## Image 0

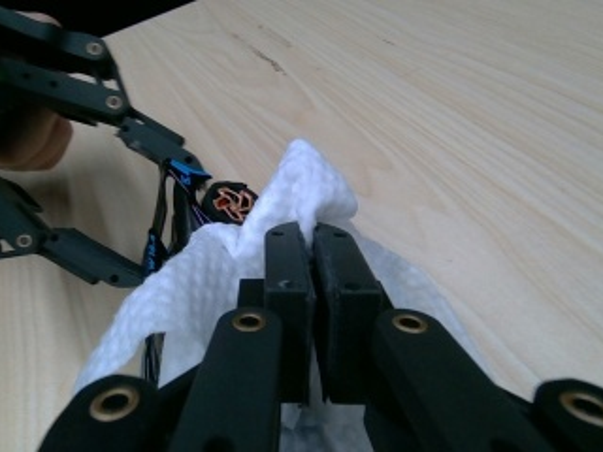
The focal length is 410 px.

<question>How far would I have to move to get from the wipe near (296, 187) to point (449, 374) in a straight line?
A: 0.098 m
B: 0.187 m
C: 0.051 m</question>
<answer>C</answer>
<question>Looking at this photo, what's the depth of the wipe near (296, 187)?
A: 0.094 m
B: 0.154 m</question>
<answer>A</answer>
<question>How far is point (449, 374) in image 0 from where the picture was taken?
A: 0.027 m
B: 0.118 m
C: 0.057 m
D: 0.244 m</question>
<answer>C</answer>
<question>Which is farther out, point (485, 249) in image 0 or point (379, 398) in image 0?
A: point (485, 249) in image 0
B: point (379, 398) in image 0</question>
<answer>A</answer>
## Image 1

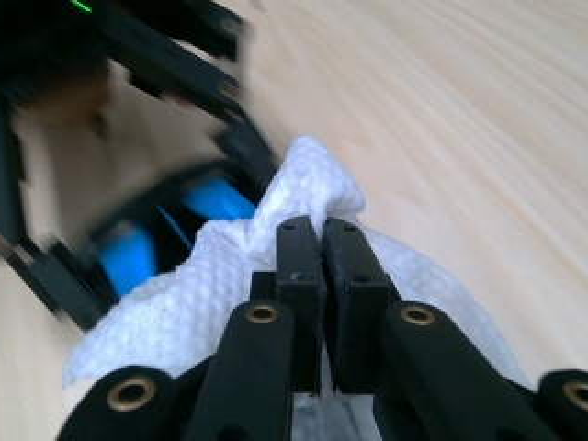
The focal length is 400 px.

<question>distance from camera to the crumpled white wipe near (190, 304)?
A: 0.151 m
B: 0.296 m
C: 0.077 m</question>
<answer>C</answer>
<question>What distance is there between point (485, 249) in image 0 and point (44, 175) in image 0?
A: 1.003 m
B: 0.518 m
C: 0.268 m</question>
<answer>C</answer>
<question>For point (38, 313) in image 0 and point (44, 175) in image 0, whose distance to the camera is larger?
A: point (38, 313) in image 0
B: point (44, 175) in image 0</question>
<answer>B</answer>
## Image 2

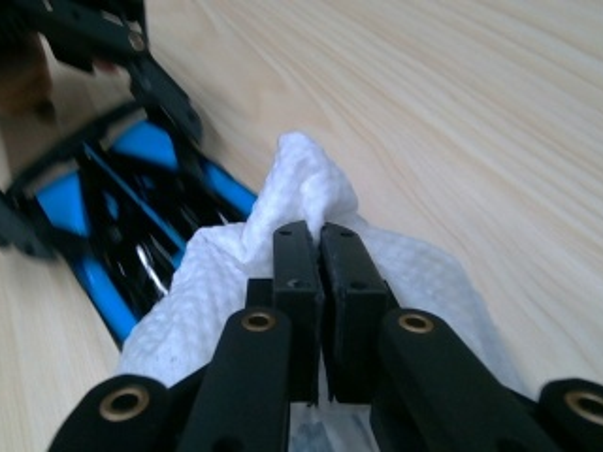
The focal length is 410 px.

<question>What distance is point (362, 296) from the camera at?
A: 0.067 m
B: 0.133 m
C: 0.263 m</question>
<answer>A</answer>
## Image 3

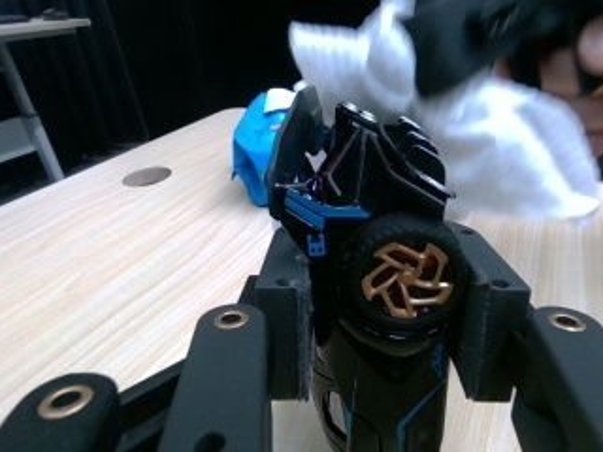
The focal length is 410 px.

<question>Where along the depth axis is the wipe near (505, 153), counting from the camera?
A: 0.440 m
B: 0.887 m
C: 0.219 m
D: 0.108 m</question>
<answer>D</answer>
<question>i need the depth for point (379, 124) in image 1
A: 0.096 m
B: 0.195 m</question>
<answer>B</answer>
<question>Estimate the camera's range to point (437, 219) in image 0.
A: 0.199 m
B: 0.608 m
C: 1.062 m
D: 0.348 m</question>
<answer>A</answer>
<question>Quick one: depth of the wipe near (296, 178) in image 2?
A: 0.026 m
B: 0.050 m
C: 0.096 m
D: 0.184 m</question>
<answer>C</answer>
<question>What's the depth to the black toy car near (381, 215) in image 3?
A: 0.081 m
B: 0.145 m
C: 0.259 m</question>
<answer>A</answer>
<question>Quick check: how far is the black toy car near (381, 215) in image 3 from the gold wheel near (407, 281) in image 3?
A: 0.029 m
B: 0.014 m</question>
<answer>B</answer>
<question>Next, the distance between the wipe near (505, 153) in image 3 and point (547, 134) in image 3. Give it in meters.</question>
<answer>0.013 m</answer>
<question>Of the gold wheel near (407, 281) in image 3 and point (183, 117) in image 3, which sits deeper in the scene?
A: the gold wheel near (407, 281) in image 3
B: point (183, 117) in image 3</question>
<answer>B</answer>
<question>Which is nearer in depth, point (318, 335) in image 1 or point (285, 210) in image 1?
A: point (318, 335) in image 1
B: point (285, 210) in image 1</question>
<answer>A</answer>
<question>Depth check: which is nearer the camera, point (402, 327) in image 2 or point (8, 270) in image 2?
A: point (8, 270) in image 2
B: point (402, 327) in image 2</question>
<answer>B</answer>
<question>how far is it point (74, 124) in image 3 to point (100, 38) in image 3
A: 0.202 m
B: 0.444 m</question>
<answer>B</answer>
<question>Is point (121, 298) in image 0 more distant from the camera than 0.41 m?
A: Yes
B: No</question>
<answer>B</answer>
